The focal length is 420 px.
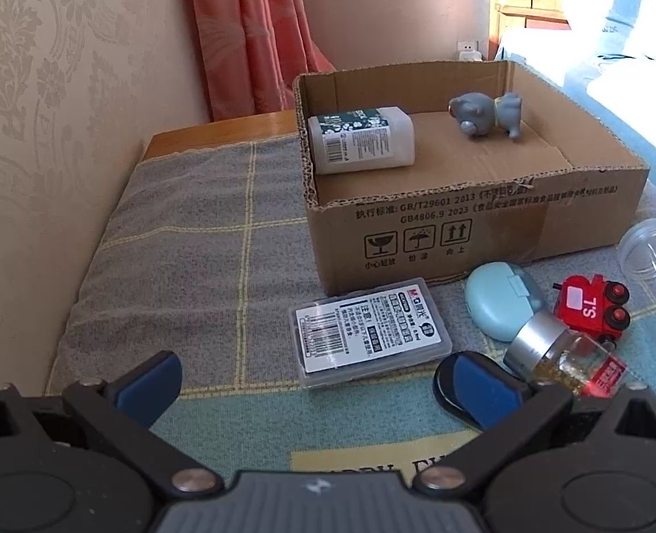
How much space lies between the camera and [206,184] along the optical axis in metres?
0.39

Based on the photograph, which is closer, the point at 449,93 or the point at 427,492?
the point at 427,492

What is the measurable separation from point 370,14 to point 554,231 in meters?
1.32

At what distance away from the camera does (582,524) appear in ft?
0.15

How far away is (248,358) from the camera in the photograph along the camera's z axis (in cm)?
25.9

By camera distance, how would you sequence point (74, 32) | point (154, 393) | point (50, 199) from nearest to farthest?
1. point (154, 393)
2. point (50, 199)
3. point (74, 32)

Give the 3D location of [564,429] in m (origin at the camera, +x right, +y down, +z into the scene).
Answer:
(0.055, 0.038, 0.081)

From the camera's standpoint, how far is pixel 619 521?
0.04 metres

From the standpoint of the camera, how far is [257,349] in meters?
0.26

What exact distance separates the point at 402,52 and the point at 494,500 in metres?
1.58

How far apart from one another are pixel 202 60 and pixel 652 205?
92.1cm

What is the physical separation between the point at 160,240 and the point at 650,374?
0.38 metres

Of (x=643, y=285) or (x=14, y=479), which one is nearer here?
(x=14, y=479)

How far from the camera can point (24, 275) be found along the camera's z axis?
0.795 ft

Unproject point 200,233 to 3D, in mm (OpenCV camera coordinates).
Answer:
(-106, -27, 340)

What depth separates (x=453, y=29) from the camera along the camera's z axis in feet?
4.40

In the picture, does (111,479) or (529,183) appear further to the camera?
(529,183)

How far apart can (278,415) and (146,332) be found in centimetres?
11.1

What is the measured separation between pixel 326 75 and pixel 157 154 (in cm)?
22.1

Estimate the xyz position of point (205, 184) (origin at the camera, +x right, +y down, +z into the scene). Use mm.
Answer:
(-117, -79, 389)

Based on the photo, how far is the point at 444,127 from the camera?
419 mm

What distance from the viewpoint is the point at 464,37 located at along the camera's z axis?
4.485 ft

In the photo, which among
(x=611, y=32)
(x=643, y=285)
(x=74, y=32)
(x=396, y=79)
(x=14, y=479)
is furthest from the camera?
(x=611, y=32)
